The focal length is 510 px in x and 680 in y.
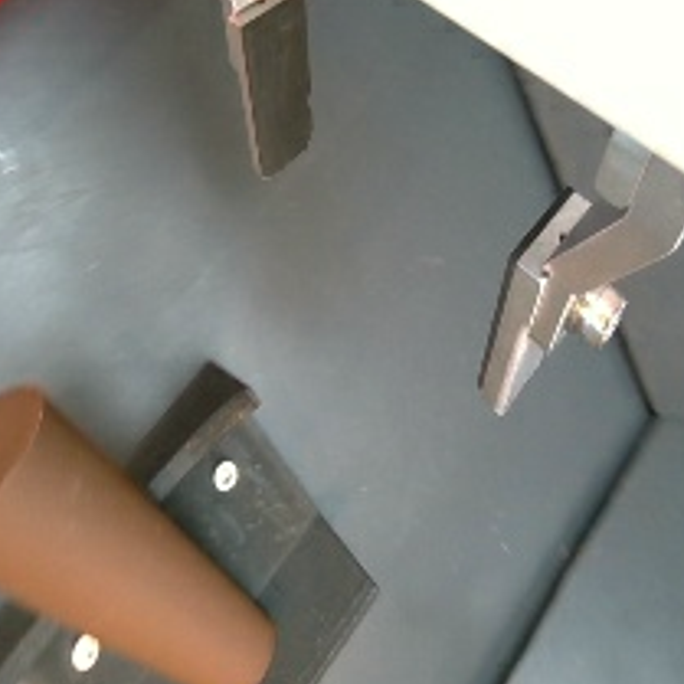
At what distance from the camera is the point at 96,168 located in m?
0.21

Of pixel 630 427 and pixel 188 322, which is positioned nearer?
pixel 188 322

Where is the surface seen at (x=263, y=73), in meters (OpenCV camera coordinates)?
(-0.022, -0.058, 0.148)

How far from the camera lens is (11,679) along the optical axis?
15.5 centimetres

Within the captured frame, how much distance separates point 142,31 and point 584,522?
0.33m

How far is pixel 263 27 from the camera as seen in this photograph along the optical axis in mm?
141

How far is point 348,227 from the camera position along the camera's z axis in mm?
259

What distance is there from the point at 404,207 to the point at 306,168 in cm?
5.6

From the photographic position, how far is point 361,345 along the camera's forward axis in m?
0.27

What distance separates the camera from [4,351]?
8.01 inches

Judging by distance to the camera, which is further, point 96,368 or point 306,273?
point 306,273

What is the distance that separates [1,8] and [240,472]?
6.62 inches

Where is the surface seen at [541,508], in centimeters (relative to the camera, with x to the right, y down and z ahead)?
(12.7, 8.0, 32.0)

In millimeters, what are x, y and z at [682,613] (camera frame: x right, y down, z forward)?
(208, 125, 302)

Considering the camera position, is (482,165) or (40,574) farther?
(482,165)

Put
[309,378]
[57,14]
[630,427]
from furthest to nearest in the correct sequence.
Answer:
1. [630,427]
2. [309,378]
3. [57,14]

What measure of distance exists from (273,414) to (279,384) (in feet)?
0.04

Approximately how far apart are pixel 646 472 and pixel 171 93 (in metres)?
0.34

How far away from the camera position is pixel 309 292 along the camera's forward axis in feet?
0.83

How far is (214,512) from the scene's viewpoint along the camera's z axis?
0.23 m

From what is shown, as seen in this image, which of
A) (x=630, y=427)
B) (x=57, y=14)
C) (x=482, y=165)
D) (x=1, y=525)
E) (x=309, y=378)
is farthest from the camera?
(x=630, y=427)

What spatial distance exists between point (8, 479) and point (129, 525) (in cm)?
3.8

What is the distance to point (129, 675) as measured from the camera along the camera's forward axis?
0.22 meters
